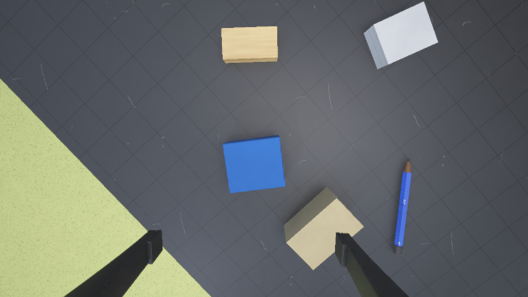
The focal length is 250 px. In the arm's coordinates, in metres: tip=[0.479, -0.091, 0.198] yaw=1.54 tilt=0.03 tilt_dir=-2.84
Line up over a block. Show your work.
Block: pixel (319, 228)
Spot straight below the gripper: (257, 186)
Gap right in the picture ≈ 0.065 m
Gap up in the picture ≈ -0.039 m
Picture right, in the arm's axes = (cos(yaw), sin(yaw)) = (cos(1.54), sin(1.54)) = (0.031, 1.000)
Picture up, in the arm's axes = (-sin(yaw), cos(yaw)) = (-1.000, 0.031)
Move = gap right * picture right + gap up * picture up = 0.065 * (0.031, 1.000) + (-0.039) * (-1.000, 0.031) = (0.041, 0.064) m
Goal = tip + move = (0.479, -0.091) + (0.041, 0.064) = (0.520, -0.027) m
Length of the move = sqrt(0.041^2 + 0.064^2) = 0.076 m
Lined up before moving (within 0.02 m)? 0.076 >= 0.02, so no
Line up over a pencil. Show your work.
Pencil: pixel (403, 209)
Spot straight below the gripper: (257, 186)
Gap right in the picture ≈ 0.168 m
Gap up in the picture ≈ -0.031 m
Picture right, in the arm's axes = (cos(yaw), sin(yaw)) = (cos(1.54), sin(1.54)) = (0.031, 1.000)
Picture up, in the arm's axes = (-sin(yaw), cos(yaw)) = (-1.000, 0.031)
Move = gap right * picture right + gap up * picture up = 0.168 * (0.031, 1.000) + (-0.031) * (-1.000, 0.031) = (0.036, 0.167) m
Goal = tip + move = (0.479, -0.091) + (0.036, 0.167) = (0.515, 0.076) m
Length of the move = sqrt(0.036^2 + 0.167^2) = 0.171 m
Lined up before moving (within 0.02 m)? 0.171 >= 0.02, so no
